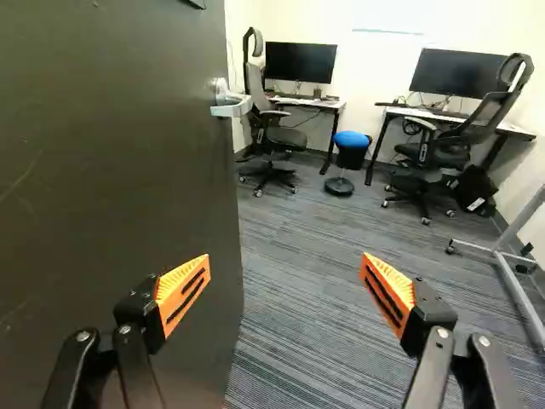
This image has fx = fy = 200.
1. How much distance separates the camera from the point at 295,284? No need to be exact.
1.2 m
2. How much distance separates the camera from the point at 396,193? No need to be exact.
2.2 m
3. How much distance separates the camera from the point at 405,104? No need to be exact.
2.2 m
